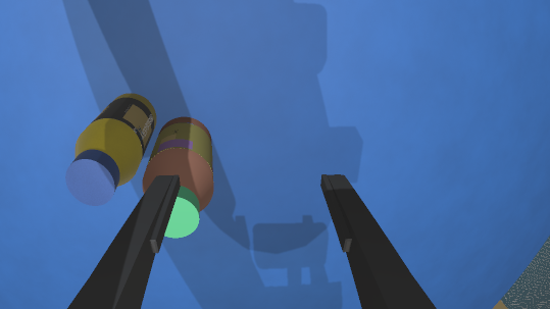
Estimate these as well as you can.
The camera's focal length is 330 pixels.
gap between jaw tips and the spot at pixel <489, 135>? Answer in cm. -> Around 36.3 cm, I'd say.
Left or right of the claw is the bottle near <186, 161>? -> Easy: left.
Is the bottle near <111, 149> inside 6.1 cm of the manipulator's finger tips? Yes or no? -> no
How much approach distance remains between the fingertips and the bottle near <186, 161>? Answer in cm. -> Still 7.4 cm.
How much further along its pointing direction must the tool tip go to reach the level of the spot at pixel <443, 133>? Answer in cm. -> 18.7 cm more.
